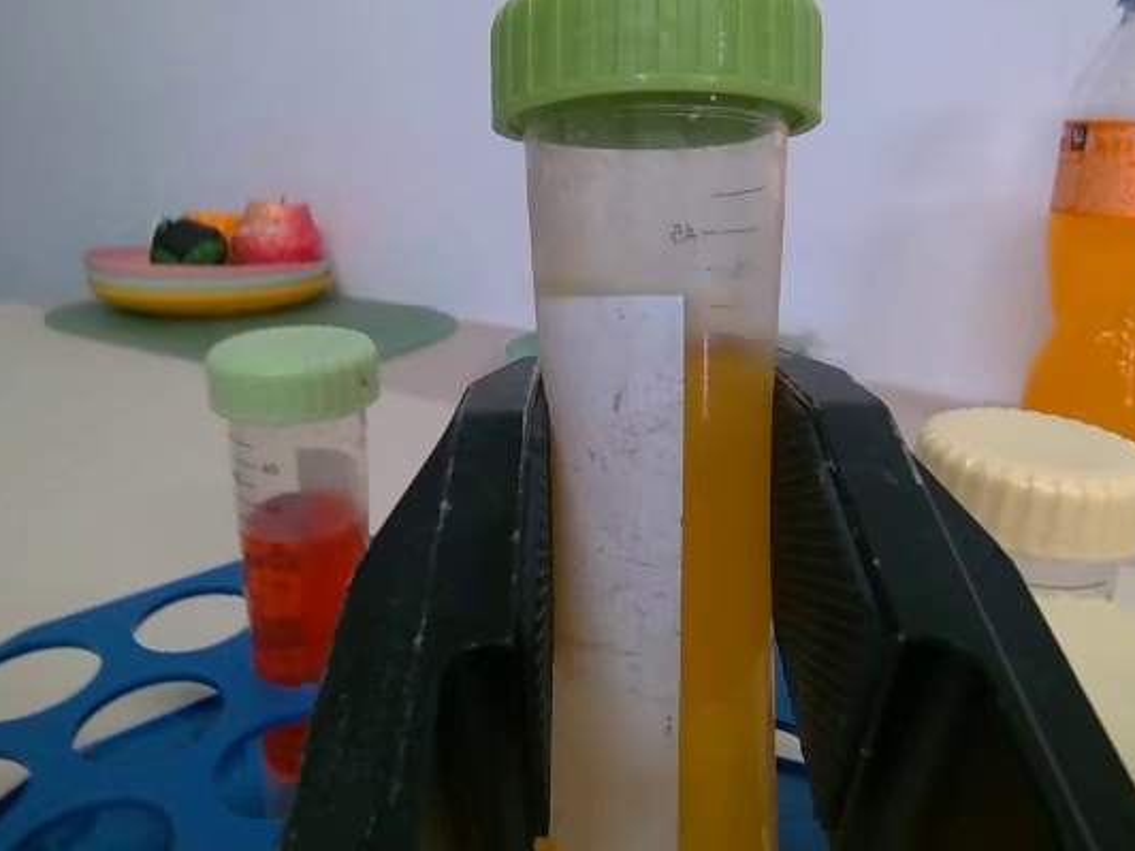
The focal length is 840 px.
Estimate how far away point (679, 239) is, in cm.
7.6
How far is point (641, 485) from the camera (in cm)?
7.8
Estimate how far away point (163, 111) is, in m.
0.83
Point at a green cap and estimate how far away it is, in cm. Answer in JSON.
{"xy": [670, 28], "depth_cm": 7.1}
